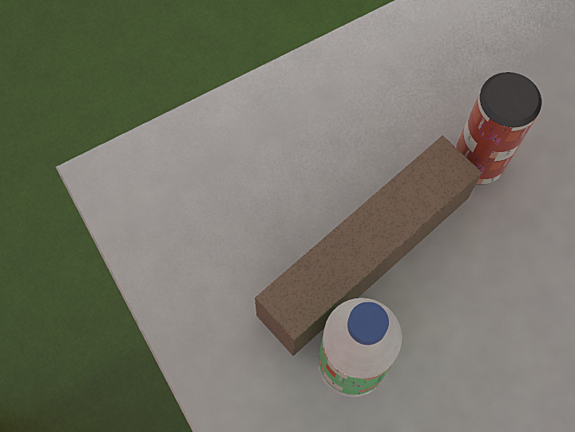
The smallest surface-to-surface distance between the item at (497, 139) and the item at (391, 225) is 1.0cm.
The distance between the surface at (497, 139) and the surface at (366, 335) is 23.2cm.
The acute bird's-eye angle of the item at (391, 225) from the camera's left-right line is 42 deg.
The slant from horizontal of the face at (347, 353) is 60 deg.
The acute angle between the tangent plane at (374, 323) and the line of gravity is 90 deg.
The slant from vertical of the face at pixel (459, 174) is 90 deg.
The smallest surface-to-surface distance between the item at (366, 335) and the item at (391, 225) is 0.9cm.
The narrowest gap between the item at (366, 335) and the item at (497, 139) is 18.3cm.
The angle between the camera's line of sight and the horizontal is 69 deg.
